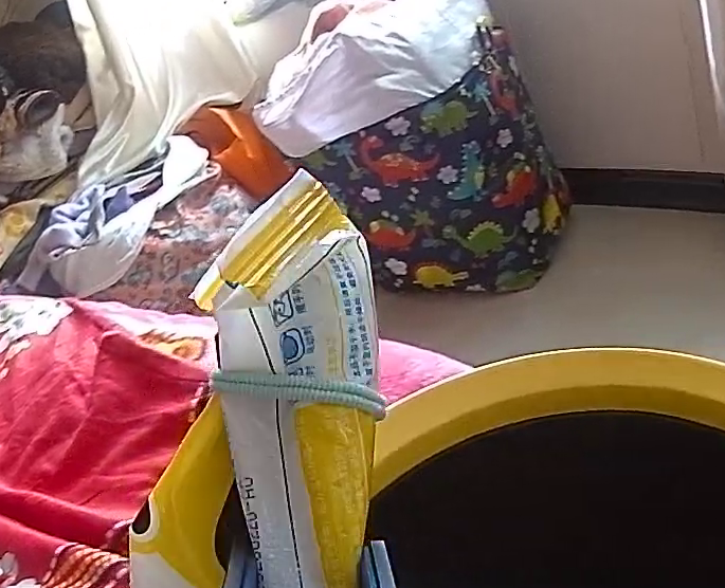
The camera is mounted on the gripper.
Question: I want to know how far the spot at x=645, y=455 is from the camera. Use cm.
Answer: ~26.0 cm

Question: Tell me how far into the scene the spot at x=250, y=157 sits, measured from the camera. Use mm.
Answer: ~1643 mm

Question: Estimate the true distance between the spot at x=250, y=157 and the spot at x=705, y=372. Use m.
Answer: ~1.511 m

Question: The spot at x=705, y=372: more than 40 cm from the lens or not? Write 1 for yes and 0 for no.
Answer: 0

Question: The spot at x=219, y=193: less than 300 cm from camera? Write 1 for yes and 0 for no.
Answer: 1

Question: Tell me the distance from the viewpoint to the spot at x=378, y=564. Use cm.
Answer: ~10.7 cm

